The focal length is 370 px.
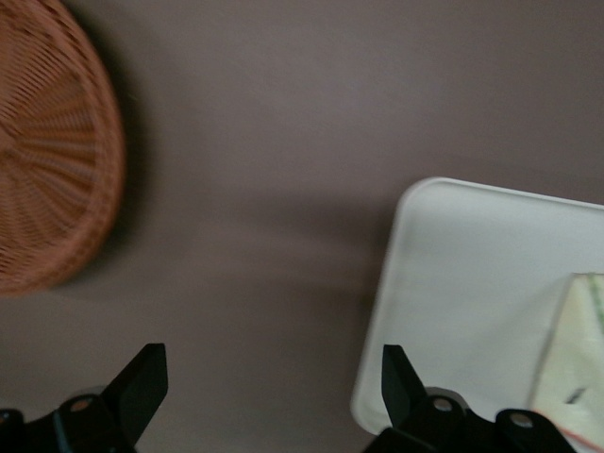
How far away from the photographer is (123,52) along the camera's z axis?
0.324 m

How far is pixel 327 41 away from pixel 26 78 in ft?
0.896

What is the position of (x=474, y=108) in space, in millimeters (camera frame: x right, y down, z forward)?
(139, -101, 298)

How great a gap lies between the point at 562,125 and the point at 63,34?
0.401 meters

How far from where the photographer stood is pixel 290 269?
35.3cm

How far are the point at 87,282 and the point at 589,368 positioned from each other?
49.3cm

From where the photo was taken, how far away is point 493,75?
0.291 meters

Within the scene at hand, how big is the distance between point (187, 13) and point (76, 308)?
319 mm

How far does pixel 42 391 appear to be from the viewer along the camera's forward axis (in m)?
0.430

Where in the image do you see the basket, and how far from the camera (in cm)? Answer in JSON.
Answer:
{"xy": [47, 152], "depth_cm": 34.4}

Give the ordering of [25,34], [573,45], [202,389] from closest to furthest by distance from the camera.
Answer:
[573,45] < [25,34] < [202,389]

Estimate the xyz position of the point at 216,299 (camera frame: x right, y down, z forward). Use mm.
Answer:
(-89, 69, 372)

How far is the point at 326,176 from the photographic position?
32.8 cm

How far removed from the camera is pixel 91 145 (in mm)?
334

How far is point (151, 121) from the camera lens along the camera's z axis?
1.100 feet

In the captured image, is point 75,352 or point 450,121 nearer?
point 450,121

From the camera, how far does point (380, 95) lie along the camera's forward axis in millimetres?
306

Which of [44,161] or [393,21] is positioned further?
[44,161]
